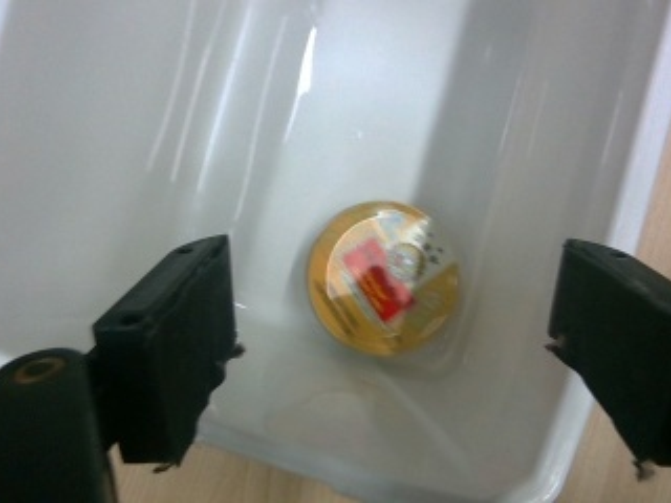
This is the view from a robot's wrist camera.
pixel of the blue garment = not in the image
white plastic bin in view = yes
distance the spot at (x=126, y=206) to the spot at (x=615, y=466) (mm) = 269
